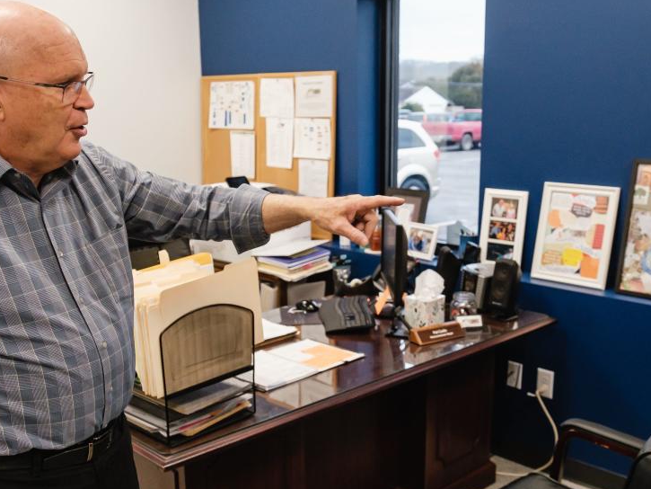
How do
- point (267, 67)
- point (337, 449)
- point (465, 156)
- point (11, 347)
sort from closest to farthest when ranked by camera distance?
point (11, 347) → point (337, 449) → point (465, 156) → point (267, 67)

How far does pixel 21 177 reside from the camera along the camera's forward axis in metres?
1.44

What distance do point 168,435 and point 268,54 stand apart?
2.88 metres

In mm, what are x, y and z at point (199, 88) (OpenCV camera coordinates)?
(-790, -981, 4762)

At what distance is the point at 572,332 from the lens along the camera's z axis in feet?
9.72

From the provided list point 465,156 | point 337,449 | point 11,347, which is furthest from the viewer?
point 465,156

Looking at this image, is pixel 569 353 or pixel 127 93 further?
pixel 127 93

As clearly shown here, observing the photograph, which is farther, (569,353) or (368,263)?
(368,263)

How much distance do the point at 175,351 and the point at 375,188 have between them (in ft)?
7.62

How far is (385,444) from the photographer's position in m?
2.78

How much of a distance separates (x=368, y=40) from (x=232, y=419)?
8.06 ft

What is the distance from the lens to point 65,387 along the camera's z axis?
55.9 inches

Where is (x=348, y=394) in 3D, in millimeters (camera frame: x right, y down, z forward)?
(69, 439, 2142)

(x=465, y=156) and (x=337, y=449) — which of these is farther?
(x=465, y=156)

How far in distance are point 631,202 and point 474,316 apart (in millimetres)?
758

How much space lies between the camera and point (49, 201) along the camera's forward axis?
1.50m

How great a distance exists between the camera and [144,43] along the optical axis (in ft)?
14.7

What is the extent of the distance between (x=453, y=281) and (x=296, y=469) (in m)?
1.13

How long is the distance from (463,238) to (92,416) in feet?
7.48

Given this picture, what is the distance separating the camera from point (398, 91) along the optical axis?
390 cm

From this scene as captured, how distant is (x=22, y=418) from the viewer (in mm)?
1391

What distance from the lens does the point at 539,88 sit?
3046 millimetres

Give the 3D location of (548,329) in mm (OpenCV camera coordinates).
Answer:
(936, 357, 3040)
